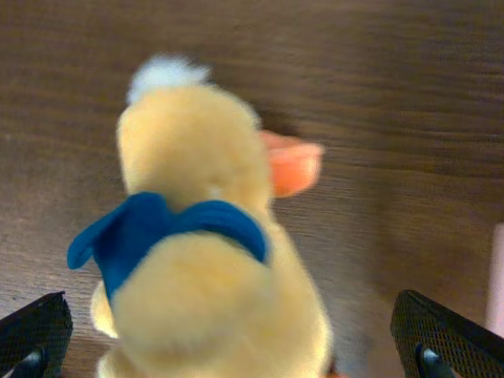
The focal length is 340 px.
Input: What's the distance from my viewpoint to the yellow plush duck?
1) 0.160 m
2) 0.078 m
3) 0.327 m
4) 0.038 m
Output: 2
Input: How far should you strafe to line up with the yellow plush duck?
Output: 0.004 m to the left
